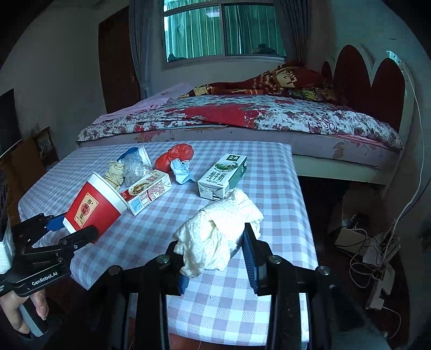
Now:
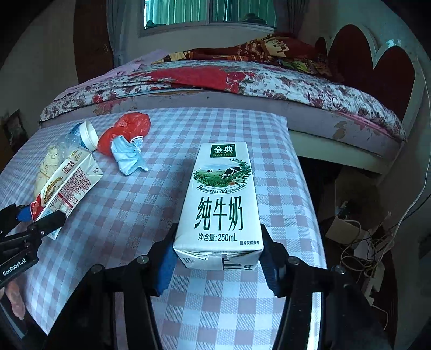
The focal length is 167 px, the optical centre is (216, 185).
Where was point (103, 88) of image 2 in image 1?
[143, 120]
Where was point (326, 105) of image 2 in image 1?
[324, 130]
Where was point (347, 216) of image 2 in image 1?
[355, 226]
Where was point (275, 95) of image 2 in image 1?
[282, 128]
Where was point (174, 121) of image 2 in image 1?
[208, 150]
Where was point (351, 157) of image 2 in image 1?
[353, 173]
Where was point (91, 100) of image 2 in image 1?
[133, 129]
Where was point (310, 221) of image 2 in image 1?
[298, 208]
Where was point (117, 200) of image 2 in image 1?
[175, 198]
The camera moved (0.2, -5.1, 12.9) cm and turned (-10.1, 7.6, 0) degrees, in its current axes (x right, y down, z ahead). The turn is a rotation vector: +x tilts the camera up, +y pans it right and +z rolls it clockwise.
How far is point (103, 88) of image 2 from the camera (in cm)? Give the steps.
Match in image 1: (143, 120)
Lens distortion: too large to triangulate
Depth by eye ≈ 41.8 cm
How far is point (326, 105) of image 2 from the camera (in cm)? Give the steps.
Match in image 1: (324, 130)
Lens distortion: too large to triangulate
Depth by eye ≈ 38.3 cm
